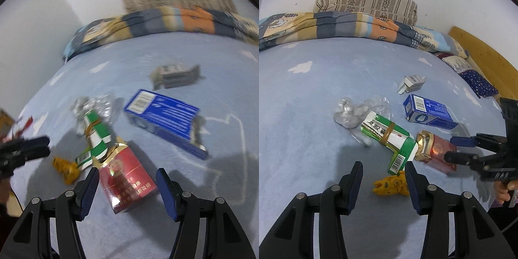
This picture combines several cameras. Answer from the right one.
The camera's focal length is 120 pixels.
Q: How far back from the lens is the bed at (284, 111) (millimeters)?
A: It's about 163 millimeters away.
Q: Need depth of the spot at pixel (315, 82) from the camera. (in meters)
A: Estimated at 0.229 meters.
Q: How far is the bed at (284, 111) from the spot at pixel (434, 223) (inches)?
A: 10.1 inches
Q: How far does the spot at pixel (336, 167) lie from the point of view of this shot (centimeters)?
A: Estimated at 14.7 centimeters.
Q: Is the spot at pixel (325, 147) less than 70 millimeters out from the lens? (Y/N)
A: N
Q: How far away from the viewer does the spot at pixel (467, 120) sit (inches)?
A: About 13.4 inches.
